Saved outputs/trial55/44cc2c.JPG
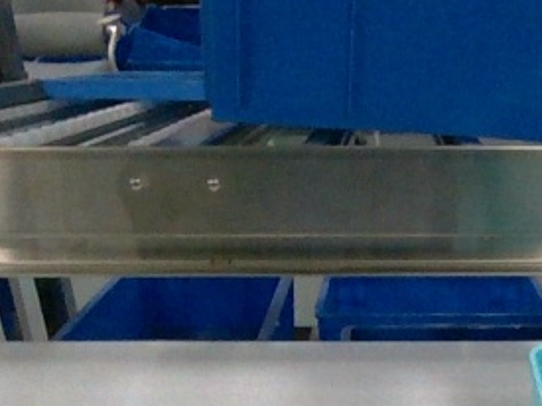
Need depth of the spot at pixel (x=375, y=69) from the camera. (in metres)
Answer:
0.711
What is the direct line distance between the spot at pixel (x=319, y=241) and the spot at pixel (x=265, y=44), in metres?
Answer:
0.213
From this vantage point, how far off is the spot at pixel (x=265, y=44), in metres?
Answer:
0.721
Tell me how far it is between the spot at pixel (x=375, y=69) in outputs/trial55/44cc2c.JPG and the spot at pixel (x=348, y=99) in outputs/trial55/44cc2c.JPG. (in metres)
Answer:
0.036
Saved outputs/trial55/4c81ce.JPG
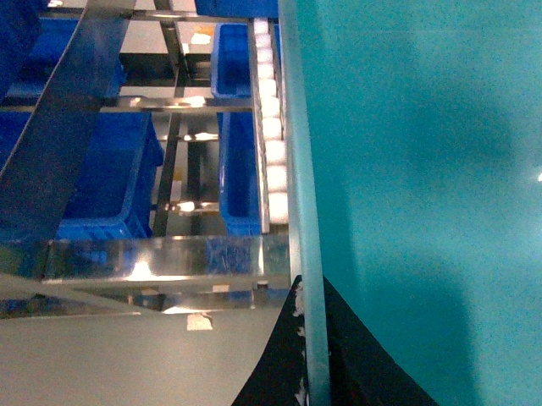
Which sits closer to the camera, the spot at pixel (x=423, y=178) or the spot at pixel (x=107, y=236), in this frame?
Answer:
spot at pixel (x=423, y=178)
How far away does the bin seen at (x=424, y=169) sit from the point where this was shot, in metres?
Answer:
0.180
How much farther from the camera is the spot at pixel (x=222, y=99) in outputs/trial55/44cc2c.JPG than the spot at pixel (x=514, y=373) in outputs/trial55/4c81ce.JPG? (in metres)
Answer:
0.586
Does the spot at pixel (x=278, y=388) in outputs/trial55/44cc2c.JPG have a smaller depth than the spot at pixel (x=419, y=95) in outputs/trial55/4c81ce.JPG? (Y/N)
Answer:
N
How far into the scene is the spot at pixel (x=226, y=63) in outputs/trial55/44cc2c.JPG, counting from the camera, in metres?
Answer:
0.729
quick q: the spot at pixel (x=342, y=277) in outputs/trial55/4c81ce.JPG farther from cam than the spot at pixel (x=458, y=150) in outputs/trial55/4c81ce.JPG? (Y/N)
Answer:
N
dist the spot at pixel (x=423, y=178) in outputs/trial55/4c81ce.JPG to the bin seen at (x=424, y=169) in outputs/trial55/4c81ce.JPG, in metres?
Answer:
0.005
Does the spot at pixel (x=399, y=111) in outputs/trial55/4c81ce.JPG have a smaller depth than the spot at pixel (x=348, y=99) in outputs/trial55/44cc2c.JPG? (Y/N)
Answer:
Y
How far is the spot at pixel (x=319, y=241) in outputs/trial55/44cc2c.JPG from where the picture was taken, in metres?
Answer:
0.591
